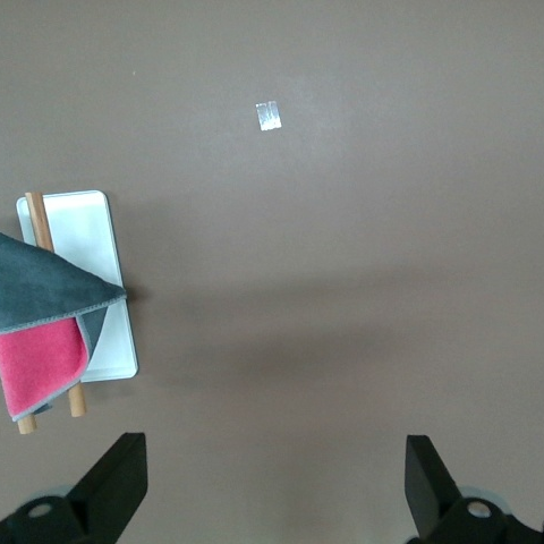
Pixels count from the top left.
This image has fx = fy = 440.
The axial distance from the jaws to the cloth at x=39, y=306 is 27.0 centimeters.
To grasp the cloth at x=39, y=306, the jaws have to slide left.
